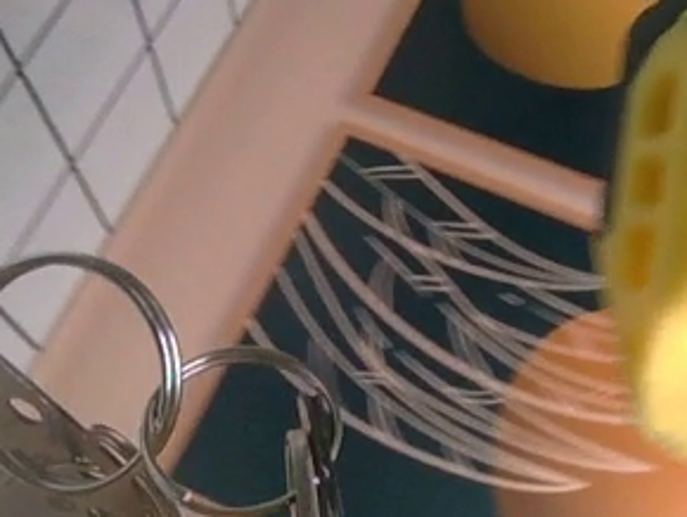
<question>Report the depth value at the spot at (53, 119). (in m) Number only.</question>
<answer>0.549</answer>
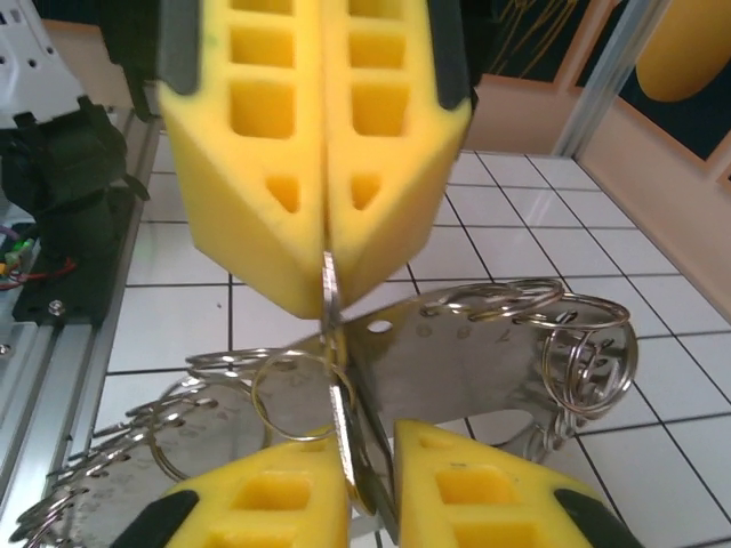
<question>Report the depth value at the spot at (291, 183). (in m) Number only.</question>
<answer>0.068</answer>
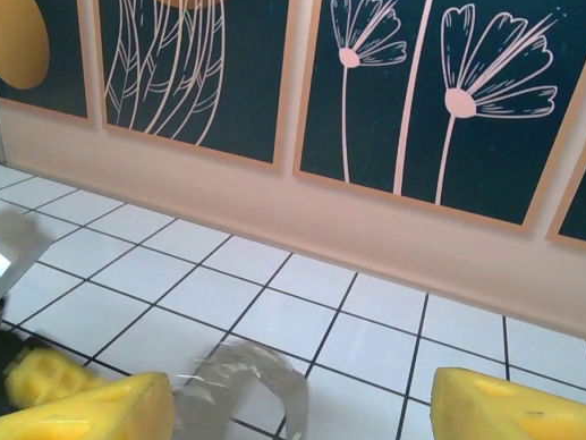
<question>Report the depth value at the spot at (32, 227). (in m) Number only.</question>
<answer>0.196</answer>
